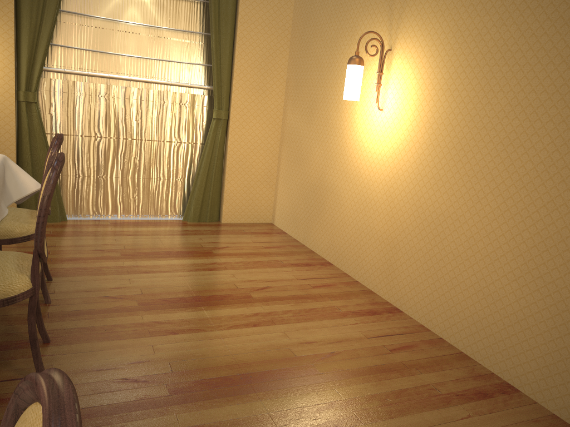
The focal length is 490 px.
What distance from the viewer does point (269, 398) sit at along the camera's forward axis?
7.03 feet

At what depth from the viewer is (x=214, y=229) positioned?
476 cm

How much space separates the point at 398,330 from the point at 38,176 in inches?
130

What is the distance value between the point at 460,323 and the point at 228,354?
1.32 m

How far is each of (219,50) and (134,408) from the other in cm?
357

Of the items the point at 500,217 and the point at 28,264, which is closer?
the point at 28,264

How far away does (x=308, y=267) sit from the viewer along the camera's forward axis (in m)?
3.96

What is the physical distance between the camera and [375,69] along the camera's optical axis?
11.7 feet

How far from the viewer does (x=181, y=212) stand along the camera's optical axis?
504cm

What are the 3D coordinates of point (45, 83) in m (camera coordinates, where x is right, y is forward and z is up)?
(-2.08, 4.28, 1.13)

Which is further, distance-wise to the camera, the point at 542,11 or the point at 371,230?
the point at 371,230

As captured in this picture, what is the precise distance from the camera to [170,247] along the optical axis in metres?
4.08

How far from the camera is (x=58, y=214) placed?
14.5 feet

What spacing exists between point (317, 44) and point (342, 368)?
2.96 meters

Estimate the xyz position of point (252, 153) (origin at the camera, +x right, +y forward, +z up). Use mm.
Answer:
(-325, 5015, 608)

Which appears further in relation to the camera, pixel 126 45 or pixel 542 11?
pixel 126 45

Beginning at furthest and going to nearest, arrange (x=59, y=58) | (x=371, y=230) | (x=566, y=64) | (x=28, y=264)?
(x=59, y=58) > (x=371, y=230) > (x=566, y=64) > (x=28, y=264)

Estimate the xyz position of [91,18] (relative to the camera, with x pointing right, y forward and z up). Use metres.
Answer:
(-1.71, 4.35, 1.72)

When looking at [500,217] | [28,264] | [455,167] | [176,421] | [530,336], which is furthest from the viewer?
[455,167]

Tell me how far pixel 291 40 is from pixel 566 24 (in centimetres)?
302

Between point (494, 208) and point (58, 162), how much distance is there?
2.10 meters

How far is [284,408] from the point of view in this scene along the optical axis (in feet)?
6.85

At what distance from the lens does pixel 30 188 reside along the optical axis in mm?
3123
